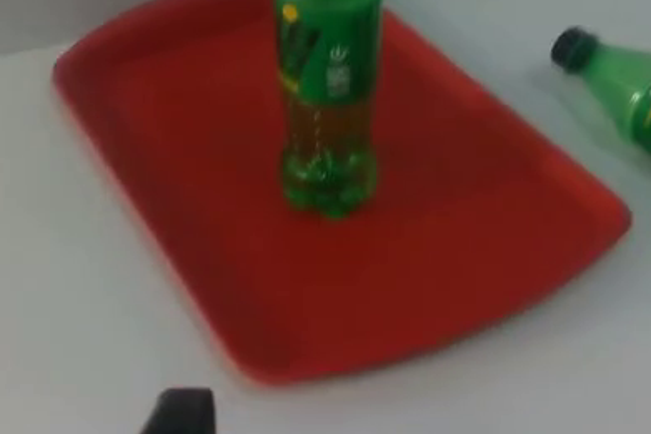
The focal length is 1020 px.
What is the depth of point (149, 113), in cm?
71.3
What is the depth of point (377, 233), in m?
0.610
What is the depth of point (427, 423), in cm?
50.9
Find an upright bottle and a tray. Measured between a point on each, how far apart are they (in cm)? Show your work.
Upright bottle: at (328, 25), depth ≈ 52.0 cm
Tray: at (437, 276), depth ≈ 58.2 cm
Offset across the image ≈ 15.0 cm
Depth offset = 58.2 − 52.0 = 6.2 cm
Distance = √(offset across the image² + depth offset²) = √(15.0² + 6.2²) = 16.2 cm
